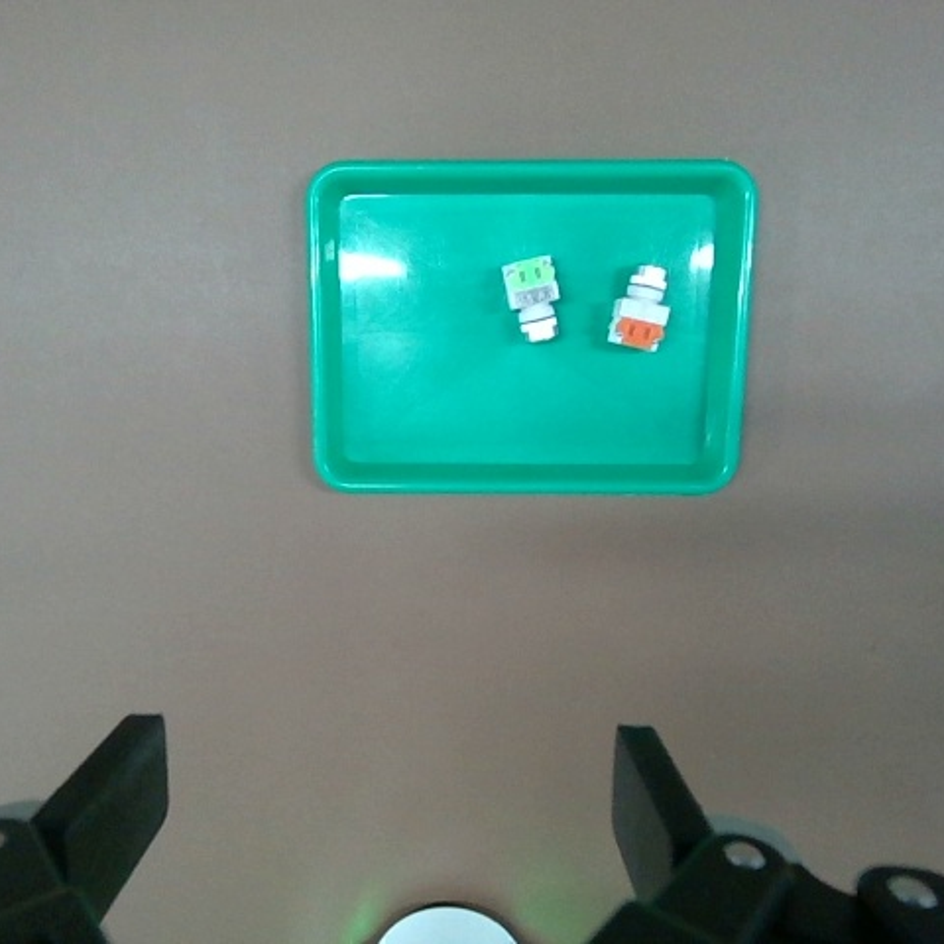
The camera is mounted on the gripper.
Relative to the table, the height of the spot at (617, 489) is 1.9 centimeters.
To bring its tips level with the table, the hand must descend 47.5 centimeters.
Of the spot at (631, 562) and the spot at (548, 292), the spot at (631, 562) is lower.
